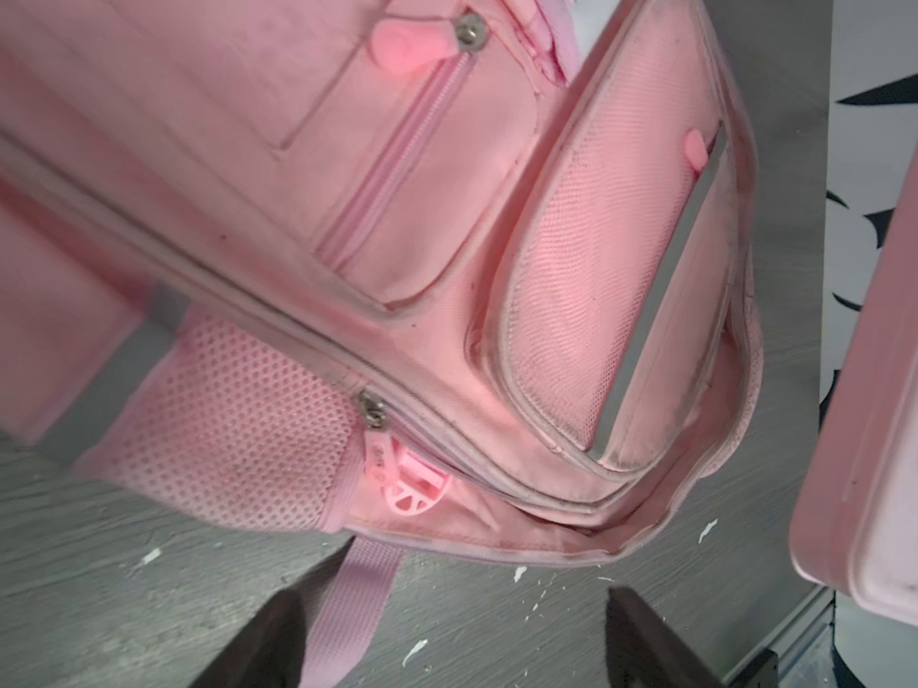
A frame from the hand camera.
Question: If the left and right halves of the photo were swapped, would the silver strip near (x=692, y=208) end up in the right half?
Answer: No.

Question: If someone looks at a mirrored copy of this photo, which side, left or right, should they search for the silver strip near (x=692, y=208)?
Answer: Left.

